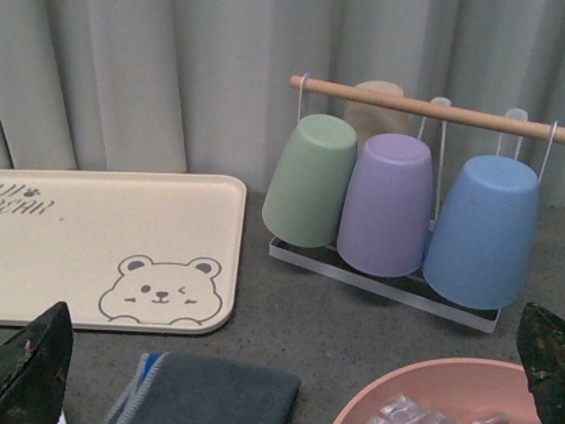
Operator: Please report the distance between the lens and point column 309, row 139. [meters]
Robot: roughly 0.459 meters
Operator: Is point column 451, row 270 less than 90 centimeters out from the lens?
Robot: yes
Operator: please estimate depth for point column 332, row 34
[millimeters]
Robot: roughly 617 millimeters
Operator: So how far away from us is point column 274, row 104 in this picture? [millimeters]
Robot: roughly 628 millimeters
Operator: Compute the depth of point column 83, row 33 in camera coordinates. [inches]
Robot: roughly 23.7 inches
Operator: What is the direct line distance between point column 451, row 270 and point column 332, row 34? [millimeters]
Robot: roughly 312 millimeters
